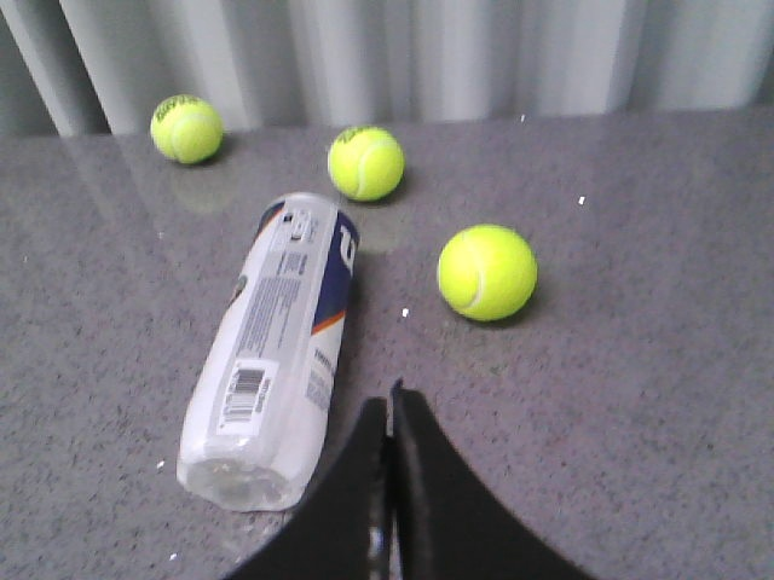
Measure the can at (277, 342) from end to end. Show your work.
True size ≈ 21.3 cm
Opposite edges: (232, 509), (317, 196)
Size in pixels = √((317 − 232)² + (509 − 196)²) = 324 px
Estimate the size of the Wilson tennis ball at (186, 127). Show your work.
True size ≈ 6.6 cm
Opposite edges: (175, 160), (198, 98)
Size in pixels = √((198 − 175)² + (160 − 98)²) = 66 px
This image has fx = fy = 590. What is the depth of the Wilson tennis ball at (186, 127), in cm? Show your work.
Depth = focal length × true size / size in pixels = 590 × 6.6 / 66 = 59.0 cm
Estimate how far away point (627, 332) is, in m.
0.404
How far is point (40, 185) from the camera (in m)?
0.606
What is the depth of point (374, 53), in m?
0.639
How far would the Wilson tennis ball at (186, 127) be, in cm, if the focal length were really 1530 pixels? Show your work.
Depth = focal length × true size / size in pixels = 1530 × 6.6 / 66 = 153.0 cm
